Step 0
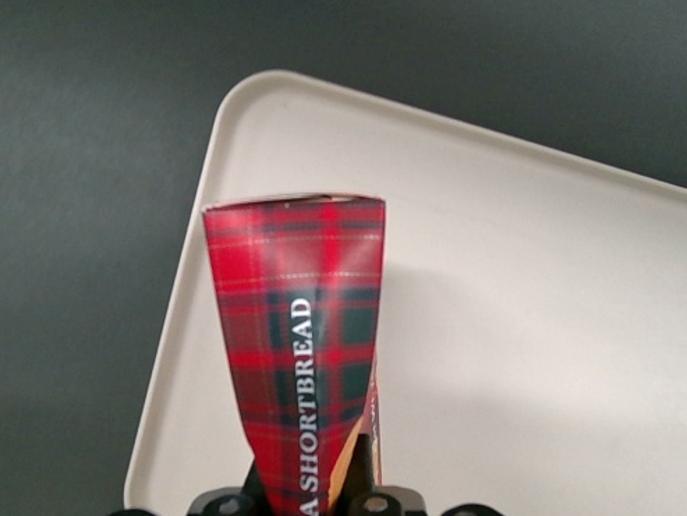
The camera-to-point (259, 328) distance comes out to 12.2 cm.
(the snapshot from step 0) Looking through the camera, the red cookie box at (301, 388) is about 12.2 cm away.
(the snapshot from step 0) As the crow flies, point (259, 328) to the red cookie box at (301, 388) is 1.7 cm.
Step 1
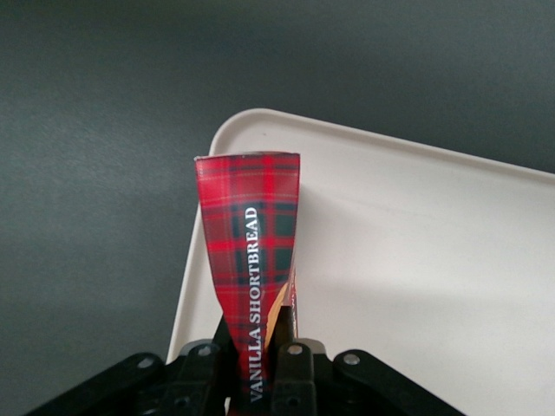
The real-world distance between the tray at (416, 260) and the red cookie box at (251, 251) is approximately 16.4 cm.
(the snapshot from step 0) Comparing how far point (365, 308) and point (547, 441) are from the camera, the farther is point (547, 441).
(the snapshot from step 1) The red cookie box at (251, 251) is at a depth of 12.6 cm.
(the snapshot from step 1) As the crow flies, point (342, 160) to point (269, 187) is 13.0 cm.
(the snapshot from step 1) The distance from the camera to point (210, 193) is 12.5 cm.
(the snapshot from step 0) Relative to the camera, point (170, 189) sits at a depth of 29.8 cm.
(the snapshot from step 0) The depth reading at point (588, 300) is 32.4 cm.
